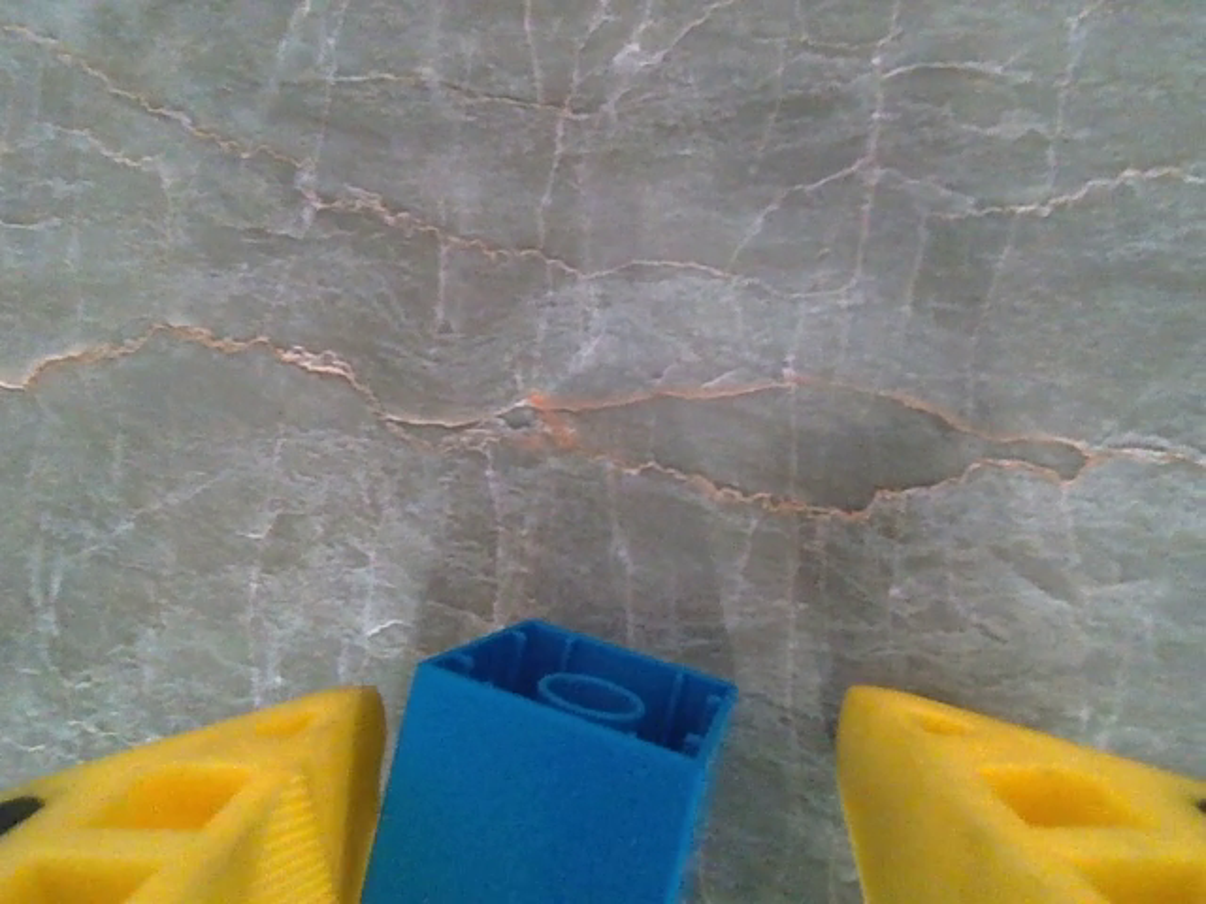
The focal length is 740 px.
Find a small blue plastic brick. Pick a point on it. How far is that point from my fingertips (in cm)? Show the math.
Where the fingertips would meet: pixel (613, 722), depth ≈ 9.3 cm
Small blue plastic brick: pixel (554, 761), depth ≈ 7.2 cm
Forward = object depth − fingertip depth = 7.2 − 9.3 = -2.1 cm
Right of the fingertips ≈ -0.6 cm
Down from the fingertips ≈ -0.4 cm
Straight-line distance = √(forward² + right² + down²) = √((-2.1)² + (-0.6)² + (-0.4)²) = 2.2 cm
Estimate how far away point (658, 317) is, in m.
0.106
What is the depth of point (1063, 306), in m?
0.091
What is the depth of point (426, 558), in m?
0.113
